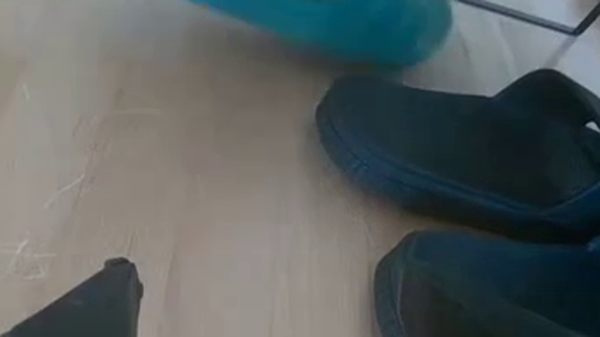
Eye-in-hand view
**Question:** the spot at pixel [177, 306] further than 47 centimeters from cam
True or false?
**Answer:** false

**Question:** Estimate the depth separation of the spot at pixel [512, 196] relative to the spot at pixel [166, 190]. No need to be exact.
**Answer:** 5 centimeters

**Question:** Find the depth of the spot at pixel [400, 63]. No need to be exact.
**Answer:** 39 centimeters

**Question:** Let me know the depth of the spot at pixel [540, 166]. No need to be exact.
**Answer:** 35 centimeters

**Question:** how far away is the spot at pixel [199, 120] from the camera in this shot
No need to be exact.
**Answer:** 30 centimeters

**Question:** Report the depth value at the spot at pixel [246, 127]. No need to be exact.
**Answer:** 31 centimeters

